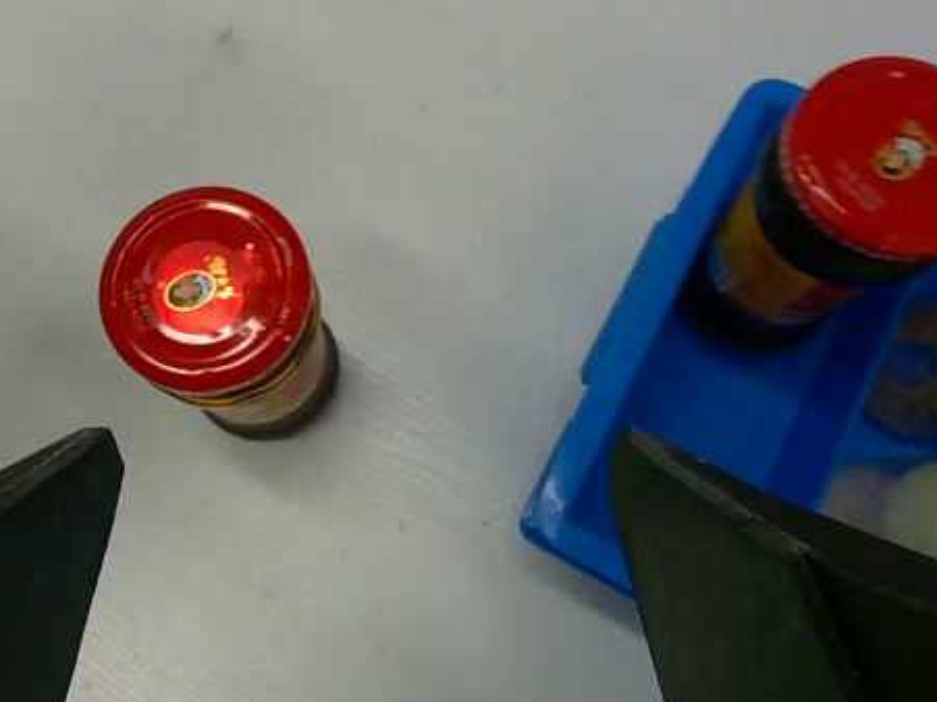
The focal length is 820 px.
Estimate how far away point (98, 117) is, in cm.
41.6
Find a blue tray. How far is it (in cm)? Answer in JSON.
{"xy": [769, 416], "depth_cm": 35.5}
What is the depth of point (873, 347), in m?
0.312
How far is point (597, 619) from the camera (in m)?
0.341
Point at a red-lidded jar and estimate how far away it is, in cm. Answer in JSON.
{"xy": [206, 291], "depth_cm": 24.7}
